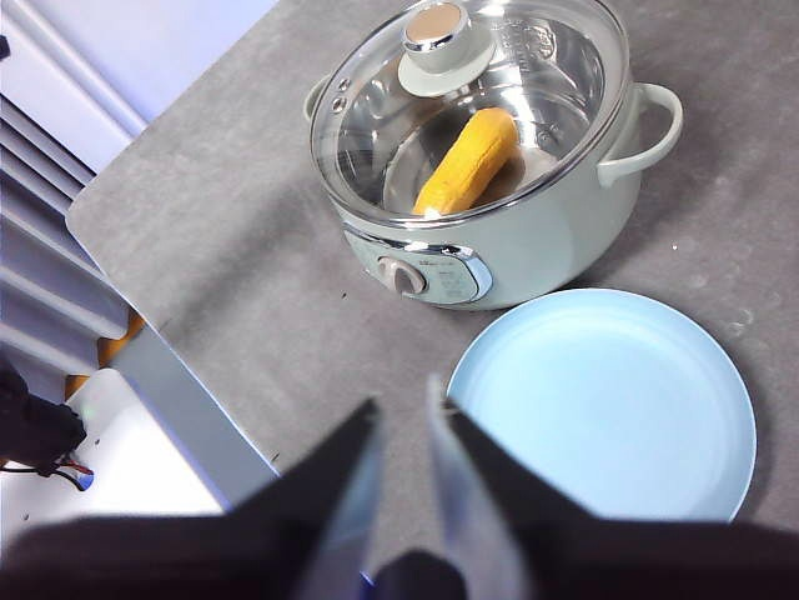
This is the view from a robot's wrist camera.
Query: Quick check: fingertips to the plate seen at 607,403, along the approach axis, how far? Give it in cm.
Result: 22.7
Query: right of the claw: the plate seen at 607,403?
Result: Yes.
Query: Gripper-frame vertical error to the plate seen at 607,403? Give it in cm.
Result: down by 14.0
